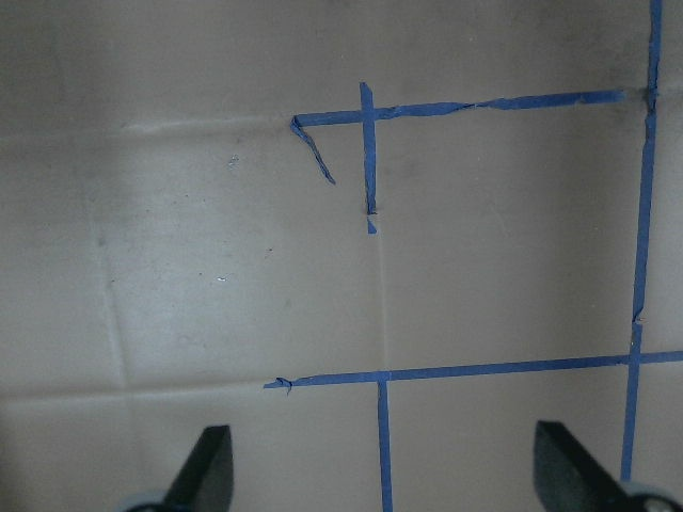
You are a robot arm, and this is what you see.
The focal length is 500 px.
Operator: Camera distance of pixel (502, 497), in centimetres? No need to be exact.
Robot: Its depth is about 51cm.
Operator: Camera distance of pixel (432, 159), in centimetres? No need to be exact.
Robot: Its depth is about 43cm.
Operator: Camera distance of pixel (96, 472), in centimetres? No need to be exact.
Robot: Its depth is about 50cm.
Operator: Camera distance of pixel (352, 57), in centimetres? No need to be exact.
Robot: Its depth is about 41cm.
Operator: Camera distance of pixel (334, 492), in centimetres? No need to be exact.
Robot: Its depth is about 51cm.
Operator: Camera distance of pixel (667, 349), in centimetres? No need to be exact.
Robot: Its depth is about 47cm.
